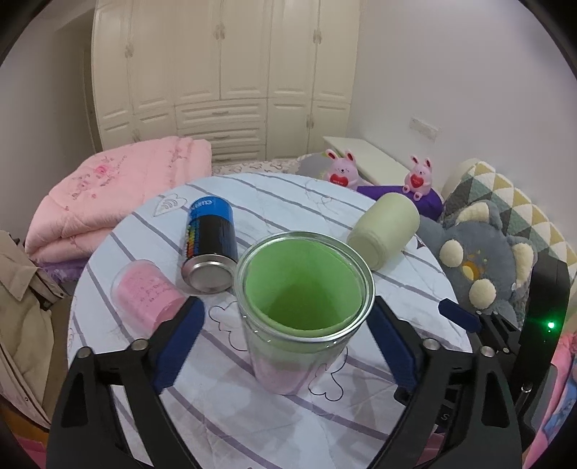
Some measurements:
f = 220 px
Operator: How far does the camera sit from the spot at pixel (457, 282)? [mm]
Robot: 540 millimetres
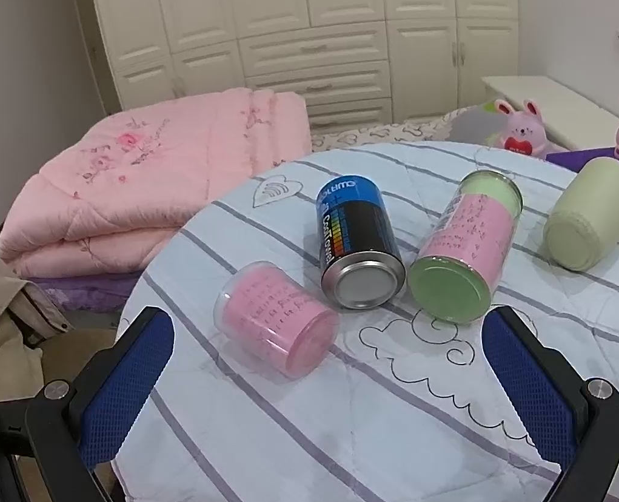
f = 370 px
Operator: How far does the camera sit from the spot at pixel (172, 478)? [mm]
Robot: 198 millimetres
